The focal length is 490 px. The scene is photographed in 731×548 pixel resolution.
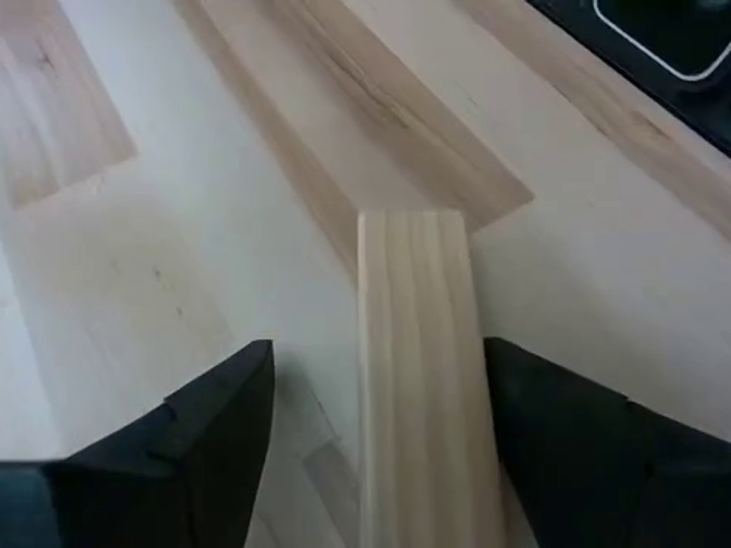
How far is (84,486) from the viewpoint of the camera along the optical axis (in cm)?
3.8

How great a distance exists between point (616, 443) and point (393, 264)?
5.5cm

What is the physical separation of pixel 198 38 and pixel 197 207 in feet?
0.232

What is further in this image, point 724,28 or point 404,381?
point 724,28

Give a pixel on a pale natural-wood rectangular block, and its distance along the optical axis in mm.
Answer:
(422,379), 96 mm

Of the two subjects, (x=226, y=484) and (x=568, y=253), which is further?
(x=568, y=253)

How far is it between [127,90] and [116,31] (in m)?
0.031

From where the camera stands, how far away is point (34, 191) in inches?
5.18

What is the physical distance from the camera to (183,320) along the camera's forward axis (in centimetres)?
11.5

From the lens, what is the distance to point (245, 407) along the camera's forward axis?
0.081m

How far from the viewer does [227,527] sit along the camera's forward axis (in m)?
0.073

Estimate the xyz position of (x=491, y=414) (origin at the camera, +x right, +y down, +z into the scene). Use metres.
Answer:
(0.023, 0.026, 0.094)

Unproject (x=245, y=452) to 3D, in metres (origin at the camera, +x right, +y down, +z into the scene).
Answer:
(-0.020, 0.030, 0.082)

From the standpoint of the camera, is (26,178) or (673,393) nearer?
(673,393)

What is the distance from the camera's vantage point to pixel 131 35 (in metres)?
0.164

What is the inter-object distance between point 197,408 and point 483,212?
0.091 m

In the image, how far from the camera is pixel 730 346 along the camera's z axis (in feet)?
0.383

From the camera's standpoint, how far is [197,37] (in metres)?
0.163
